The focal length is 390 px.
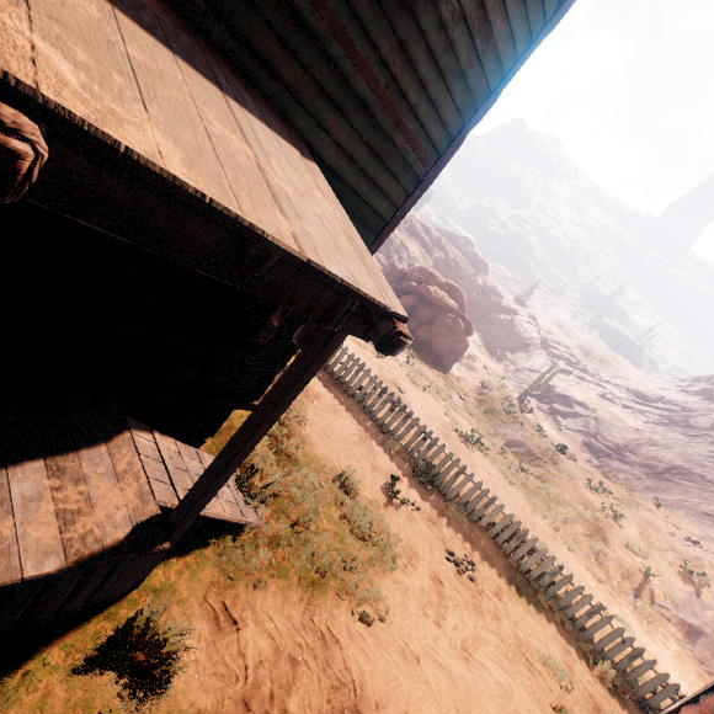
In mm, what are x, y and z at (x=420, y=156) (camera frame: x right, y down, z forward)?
(746, -2337, 4644)

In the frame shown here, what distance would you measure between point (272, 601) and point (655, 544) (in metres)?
17.8

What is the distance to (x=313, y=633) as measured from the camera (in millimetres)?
4610

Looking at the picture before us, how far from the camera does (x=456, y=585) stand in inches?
293

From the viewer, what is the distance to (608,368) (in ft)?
184

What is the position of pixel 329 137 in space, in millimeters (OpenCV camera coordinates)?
(-265, -2125, 3864)

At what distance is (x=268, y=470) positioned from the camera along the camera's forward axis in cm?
627

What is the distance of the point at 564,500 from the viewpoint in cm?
1557

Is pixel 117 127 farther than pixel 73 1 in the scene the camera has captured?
No

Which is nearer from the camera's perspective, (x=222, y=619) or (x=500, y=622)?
(x=222, y=619)

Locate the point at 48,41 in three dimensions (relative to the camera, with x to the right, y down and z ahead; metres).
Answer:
(-0.81, -0.83, 1.07)

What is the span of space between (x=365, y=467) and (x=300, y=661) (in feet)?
15.4

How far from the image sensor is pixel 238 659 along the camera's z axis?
12.6 ft

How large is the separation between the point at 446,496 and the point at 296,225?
9.85 metres

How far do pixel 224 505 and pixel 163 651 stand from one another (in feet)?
4.99

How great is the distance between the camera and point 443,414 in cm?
1655

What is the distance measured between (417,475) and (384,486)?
179cm

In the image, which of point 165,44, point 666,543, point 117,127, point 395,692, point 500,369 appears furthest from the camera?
point 500,369

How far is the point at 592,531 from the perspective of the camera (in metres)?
14.6

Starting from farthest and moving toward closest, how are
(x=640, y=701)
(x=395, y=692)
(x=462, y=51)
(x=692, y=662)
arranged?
(x=692, y=662) → (x=640, y=701) → (x=395, y=692) → (x=462, y=51)

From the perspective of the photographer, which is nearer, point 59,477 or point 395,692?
point 59,477

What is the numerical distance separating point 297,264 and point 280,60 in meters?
2.52

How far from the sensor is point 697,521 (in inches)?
852
